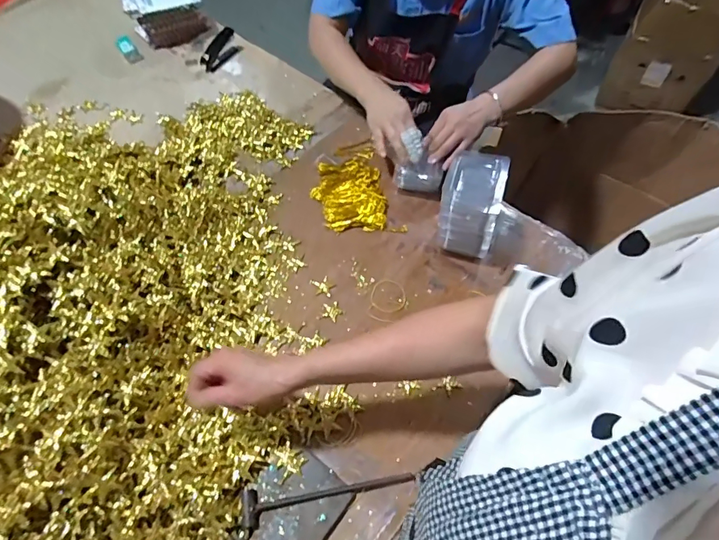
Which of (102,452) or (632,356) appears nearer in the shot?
(632,356)

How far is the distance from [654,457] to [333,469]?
43.6cm

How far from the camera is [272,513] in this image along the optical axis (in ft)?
1.698

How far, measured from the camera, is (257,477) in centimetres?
53.3

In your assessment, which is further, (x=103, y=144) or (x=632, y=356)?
(x=103, y=144)

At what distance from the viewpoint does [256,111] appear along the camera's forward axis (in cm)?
87.1

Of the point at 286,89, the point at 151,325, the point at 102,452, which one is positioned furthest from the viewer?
the point at 286,89

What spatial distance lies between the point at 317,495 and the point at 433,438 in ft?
0.527

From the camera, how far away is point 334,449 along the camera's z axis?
565 millimetres

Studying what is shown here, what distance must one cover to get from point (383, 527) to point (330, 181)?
53.9cm

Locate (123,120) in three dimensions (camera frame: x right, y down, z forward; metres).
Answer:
(-0.461, -0.292, 0.869)

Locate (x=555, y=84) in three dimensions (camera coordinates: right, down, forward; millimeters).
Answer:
(339, -320, 769)

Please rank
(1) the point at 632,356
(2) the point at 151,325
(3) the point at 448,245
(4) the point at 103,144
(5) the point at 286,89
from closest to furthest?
(1) the point at 632,356
(2) the point at 151,325
(3) the point at 448,245
(4) the point at 103,144
(5) the point at 286,89

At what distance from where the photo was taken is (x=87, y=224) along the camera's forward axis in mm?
578

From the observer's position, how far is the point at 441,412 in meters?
0.595

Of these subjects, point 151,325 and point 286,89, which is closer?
point 151,325

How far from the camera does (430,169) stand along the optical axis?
77.5cm

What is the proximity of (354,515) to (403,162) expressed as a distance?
55.5cm

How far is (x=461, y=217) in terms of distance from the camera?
0.636 m

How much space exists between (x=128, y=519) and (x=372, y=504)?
270 mm

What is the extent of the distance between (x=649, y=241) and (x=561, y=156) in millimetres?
1037

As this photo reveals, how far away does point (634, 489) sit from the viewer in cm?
18.2

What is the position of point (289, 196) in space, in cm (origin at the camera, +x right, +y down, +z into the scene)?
(-12.3, -13.0, 78.7)
